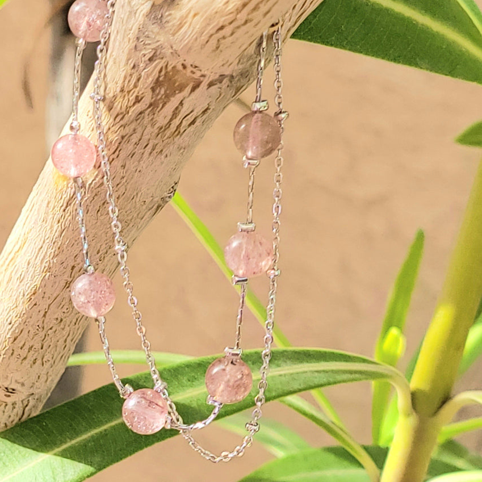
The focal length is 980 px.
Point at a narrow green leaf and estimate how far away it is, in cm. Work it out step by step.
Location: (250, 294)
Edge pixels: (174, 193), (342, 427)
Size in the image = sqrt((342 - 174)**2 + (427 - 193)**2) = 288 px
Real size ~ 4.9 cm
Depth = focal length * real size / size in the image = 980 * 4.9 / 288 = 16.7 cm
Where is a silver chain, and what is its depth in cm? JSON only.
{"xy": [121, 249], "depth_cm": 11.4}
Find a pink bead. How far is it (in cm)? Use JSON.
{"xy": [248, 254], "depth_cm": 12.5}
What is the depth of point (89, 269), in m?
0.115
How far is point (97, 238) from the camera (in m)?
0.114
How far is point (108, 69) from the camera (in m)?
0.107
